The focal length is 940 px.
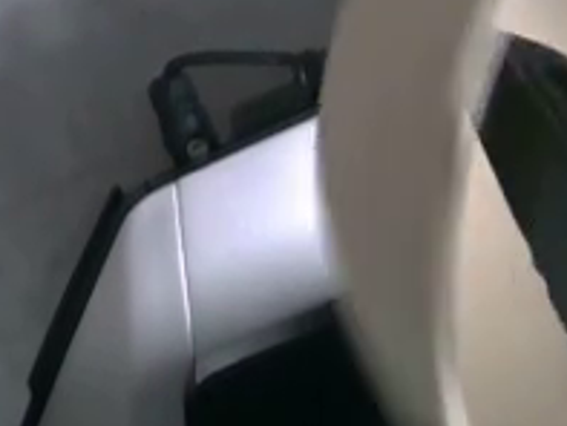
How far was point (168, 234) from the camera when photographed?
1.530 feet

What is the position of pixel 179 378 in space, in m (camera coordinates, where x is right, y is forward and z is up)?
(-0.053, 0.474, -0.081)

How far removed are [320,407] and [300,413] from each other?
10 millimetres

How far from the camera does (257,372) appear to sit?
485 millimetres

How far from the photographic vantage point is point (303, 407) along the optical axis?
1.619 feet

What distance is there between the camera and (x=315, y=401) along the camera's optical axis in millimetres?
494

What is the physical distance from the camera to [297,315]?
48.5 centimetres

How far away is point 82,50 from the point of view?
2.221 feet

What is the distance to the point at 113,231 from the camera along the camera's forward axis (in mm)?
472

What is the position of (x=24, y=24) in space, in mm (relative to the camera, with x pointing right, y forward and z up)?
(-190, 664, 139)

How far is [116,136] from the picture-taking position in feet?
2.269

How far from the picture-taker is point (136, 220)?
0.464m

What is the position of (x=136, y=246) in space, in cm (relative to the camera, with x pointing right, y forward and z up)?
(-7.3, 46.5, -1.7)
